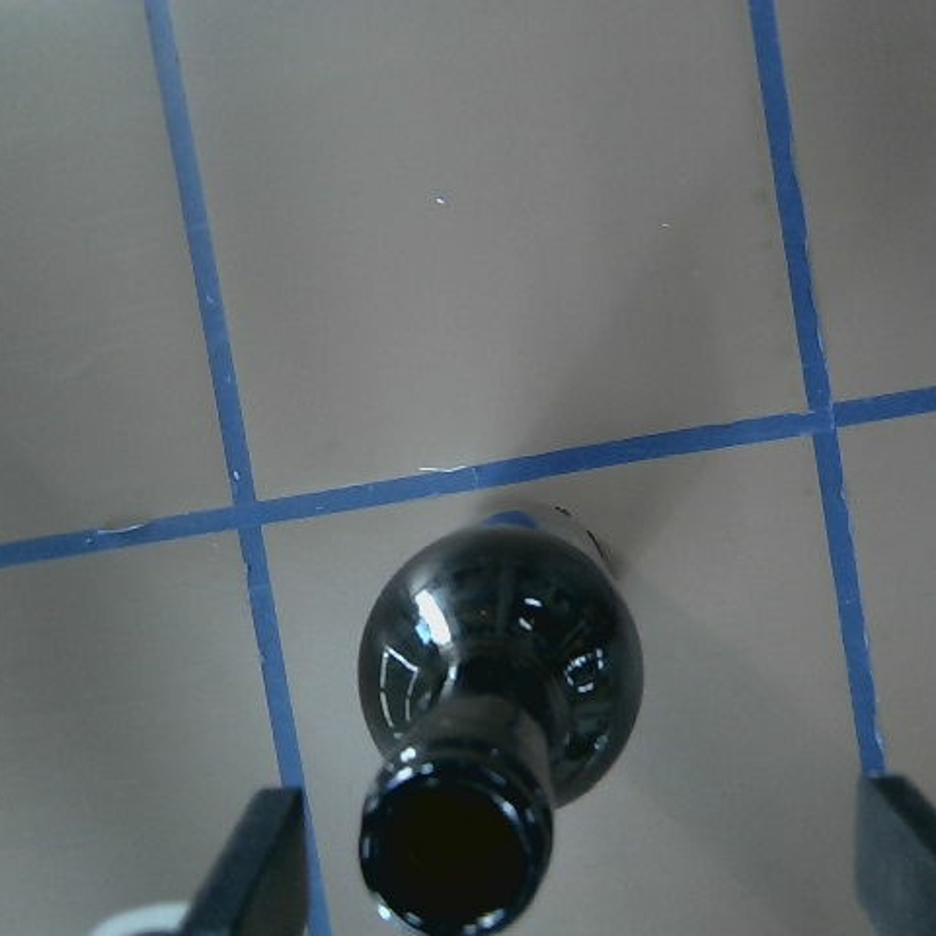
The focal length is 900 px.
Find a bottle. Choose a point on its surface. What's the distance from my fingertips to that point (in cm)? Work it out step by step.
Where the fingertips would meet: at (576, 800), depth ≈ 16.0 cm
Bottle: at (500, 654), depth ≈ 19.5 cm
Ahead = object depth − fingertip depth = 19.5 − 16.0 = 3.5 cm
Right of the fingertips ≈ -1.4 cm
Down from the fingertips ≈ -1.8 cm
Straight-line distance = √(ahead² + right² + down²) = √(3.5² + (-1.4)² + (-1.8)²) = 4.2 cm
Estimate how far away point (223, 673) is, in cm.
38.7
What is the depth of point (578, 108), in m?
0.37
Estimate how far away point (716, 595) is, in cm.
37.2
